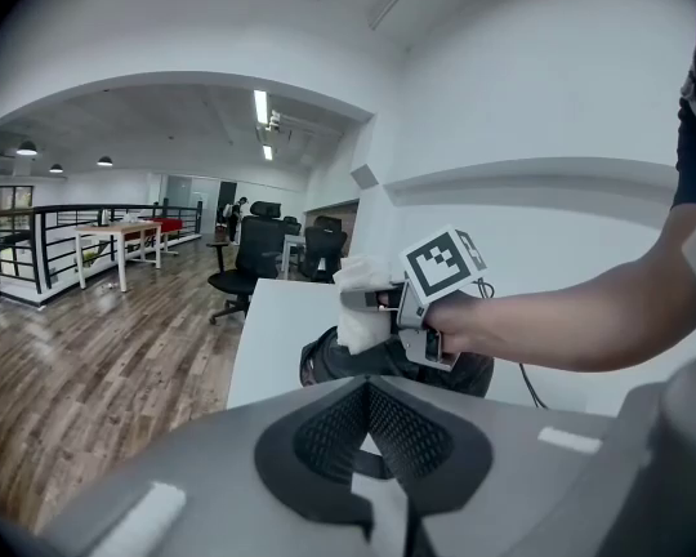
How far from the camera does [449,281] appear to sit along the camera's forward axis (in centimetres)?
17.6

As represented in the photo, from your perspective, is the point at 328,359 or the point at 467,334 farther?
the point at 328,359

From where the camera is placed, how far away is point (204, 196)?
4639 mm

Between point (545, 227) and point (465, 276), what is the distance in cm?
83.2

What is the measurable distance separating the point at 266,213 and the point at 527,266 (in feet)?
6.920

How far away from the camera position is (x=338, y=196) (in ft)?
9.557

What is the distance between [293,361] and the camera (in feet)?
1.207

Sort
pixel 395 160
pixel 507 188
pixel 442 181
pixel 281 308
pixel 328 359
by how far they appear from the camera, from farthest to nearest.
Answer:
pixel 395 160
pixel 442 181
pixel 507 188
pixel 281 308
pixel 328 359

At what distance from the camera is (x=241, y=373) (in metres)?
0.314

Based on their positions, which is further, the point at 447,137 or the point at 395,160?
the point at 395,160

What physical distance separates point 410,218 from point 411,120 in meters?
0.800

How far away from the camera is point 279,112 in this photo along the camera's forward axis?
2.600 m

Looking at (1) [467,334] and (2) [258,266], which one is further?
(2) [258,266]

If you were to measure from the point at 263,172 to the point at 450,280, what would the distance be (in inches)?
242.56

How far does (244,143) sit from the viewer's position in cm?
452.4

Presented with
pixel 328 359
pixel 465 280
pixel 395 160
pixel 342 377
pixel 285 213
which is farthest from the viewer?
pixel 285 213

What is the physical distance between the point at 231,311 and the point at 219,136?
535.5 centimetres

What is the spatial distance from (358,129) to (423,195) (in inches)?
81.64

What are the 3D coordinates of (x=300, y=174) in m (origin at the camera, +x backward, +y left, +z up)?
(-5.301, 1.401, 3.016)

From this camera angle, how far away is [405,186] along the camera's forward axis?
4.671 ft

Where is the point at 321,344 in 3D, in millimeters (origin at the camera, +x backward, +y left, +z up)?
(-385, 55, -135)

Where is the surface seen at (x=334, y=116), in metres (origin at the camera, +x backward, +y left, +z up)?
(-3.015, 0.304, 2.967)

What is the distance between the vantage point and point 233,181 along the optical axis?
4.774 m
